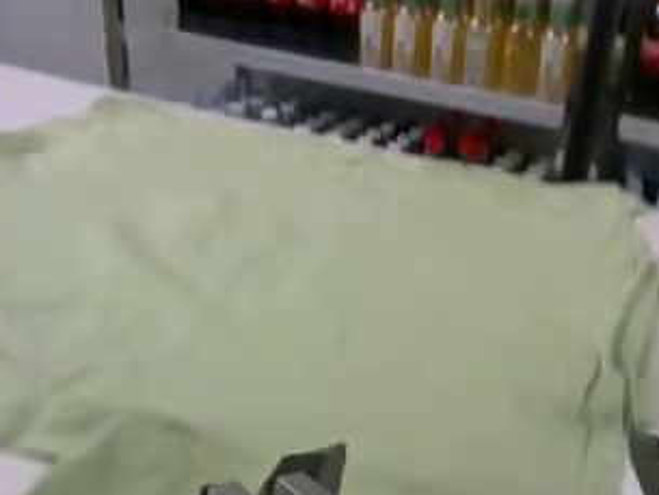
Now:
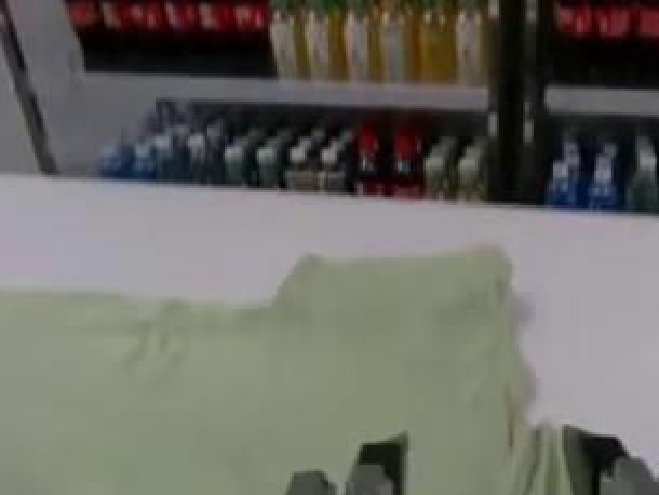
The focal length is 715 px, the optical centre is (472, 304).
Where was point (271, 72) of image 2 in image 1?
[354, 57]
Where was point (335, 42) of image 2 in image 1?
[422, 38]
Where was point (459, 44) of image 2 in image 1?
[542, 59]
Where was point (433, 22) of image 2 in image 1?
[520, 34]
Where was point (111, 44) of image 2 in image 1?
[207, 5]
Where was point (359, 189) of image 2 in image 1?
hidden
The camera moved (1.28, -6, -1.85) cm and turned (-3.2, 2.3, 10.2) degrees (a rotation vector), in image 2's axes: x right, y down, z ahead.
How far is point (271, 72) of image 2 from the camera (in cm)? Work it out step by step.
Match in image 1: (354, 57)
Lens distortion: small
With the camera's turn undone = (354, 57) rotated by (3.2, -2.3, -10.2) degrees = (275, 38)
Disparity in y = 38 − 72 = -34 px
Pixels from centre = 38 − 304 = -266 px
Depth = (focal length × move down − pixels from centre × move ahead) ÷ disparity = (715 × (-6) − (-266) × (-1.85)) ÷ (-34) = (-4290 − 492.1) ÷ (-34) = -4782.1 ÷ (-34) = 140.7 cm
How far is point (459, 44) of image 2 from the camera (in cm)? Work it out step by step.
Match in image 1: (542, 59)
Lens distortion: small
With the camera's turn undone = (542, 59) rotated by (3.2, -2.3, -10.2) degrees = (466, 8)
Disparity in y = 8 − 44 = -36 px
Pixels from centre = 8 − 304 = -296 px
Depth = (focal length × move down − pixels from centre × move ahead) ÷ disparity = (715 × (-6) − (-296) × (-1.85)) ÷ (-36) = (-4290 − 547.6) ÷ (-36) = -4837.6 ÷ (-36) = 134.4 cm
